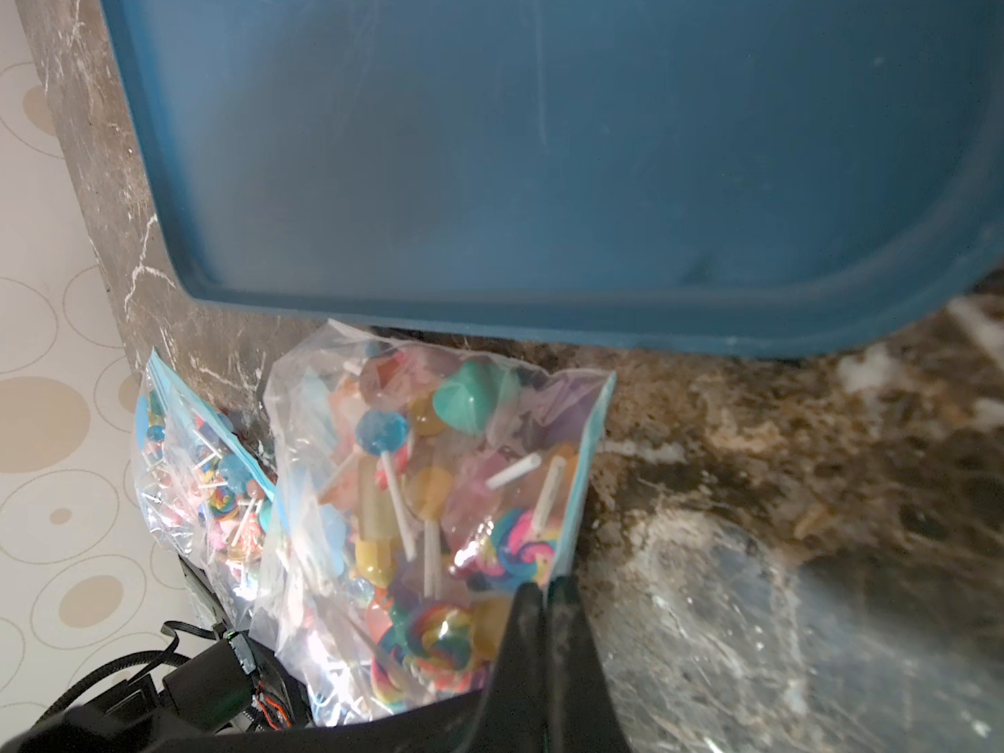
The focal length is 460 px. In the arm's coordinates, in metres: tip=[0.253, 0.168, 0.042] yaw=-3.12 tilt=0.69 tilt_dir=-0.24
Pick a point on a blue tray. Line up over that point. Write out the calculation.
Blue tray: at (532, 152)
Going straight down, the gripper lands at: (629, 519)
Gap right in the picture ≈ -0.026 m
Gap up in the picture ≈ 0.086 m
Picture right, in the arm's axes = (cos(yaw), sin(yaw)) = (cos(-3.12), sin(-3.12)) = (-1.000, -0.022)
Picture up, in the arm's axes = (-sin(yaw), cos(yaw)) = (0.022, -1.000)
Move = gap right × picture right + gap up × picture up = -0.026 × (-1.000, -0.022) + 0.086 × (0.022, -1.000) = (0.028, -0.085) m
Goal = tip + move = (0.253, 0.168) + (0.028, -0.085) = (0.281, 0.083) m
Distance to move = √(0.028² + (-0.085)²) = 0.089 m
Lined up before the move (within 0.02 m)? 0.089 ≥ 0.02, so no
